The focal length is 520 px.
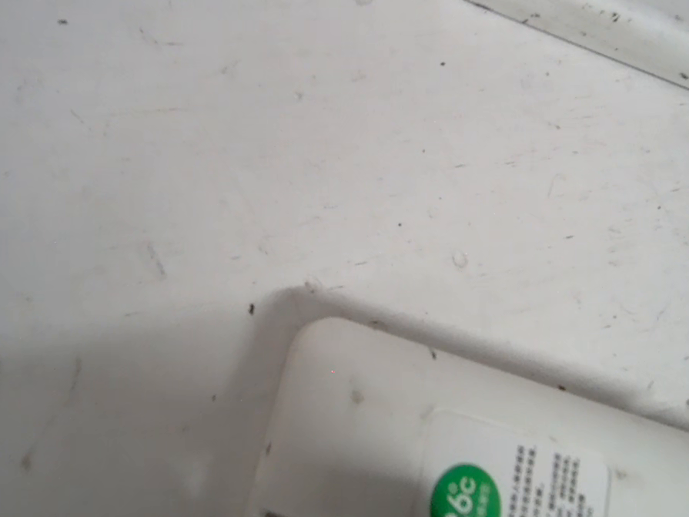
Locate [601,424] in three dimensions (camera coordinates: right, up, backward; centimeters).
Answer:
(5.5, -3.3, -11.4)

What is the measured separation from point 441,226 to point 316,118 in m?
0.039

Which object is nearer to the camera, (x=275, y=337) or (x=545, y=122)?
(x=275, y=337)

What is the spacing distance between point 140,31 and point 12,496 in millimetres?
93

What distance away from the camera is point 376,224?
0.403ft

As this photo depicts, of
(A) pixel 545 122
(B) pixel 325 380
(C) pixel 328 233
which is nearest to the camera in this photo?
(B) pixel 325 380

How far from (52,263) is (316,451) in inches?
2.46

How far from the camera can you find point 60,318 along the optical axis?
0.335ft

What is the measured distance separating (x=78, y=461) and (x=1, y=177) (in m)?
0.055

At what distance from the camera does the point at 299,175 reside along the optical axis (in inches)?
4.73

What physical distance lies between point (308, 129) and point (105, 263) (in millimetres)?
53

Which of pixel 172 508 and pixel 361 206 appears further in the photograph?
pixel 361 206

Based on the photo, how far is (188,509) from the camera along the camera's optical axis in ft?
0.338

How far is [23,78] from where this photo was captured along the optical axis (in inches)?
4.25

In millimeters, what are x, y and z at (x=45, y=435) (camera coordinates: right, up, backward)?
(-57, -31, -98)

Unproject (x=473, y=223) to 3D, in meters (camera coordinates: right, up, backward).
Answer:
(0.032, 0.008, -0.130)

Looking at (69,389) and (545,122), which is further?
(545,122)

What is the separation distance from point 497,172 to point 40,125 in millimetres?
107

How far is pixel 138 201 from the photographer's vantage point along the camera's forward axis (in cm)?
11.0

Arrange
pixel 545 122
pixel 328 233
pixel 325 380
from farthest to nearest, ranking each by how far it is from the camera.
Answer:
pixel 545 122, pixel 328 233, pixel 325 380

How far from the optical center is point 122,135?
11.1 cm

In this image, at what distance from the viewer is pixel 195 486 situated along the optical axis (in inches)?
4.09

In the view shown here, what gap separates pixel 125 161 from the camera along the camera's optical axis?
11.0cm
